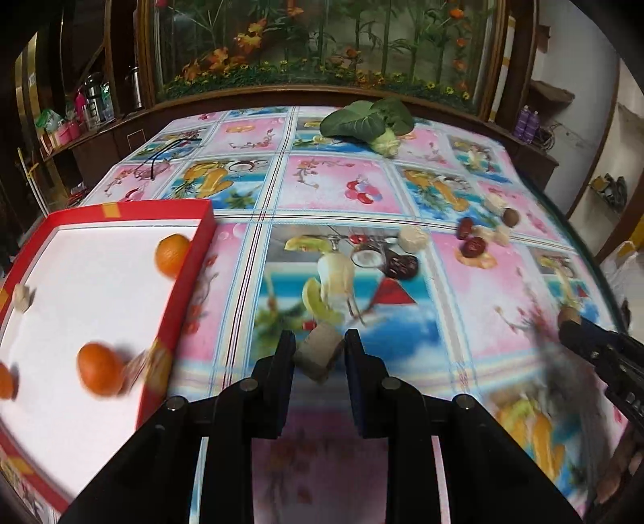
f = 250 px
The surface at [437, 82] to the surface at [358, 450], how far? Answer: 144.2 cm
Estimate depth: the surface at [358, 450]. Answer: 10.2 cm
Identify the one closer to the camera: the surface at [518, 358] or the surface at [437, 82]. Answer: The surface at [518, 358]
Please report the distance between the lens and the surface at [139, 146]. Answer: 94.5 cm
